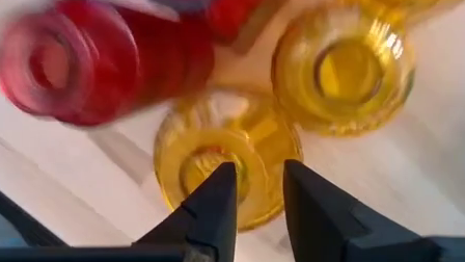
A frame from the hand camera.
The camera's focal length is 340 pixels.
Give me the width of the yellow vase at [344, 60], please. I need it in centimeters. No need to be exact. roughly 6 cm
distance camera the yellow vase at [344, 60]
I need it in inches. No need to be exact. Somewhere near 5 in.
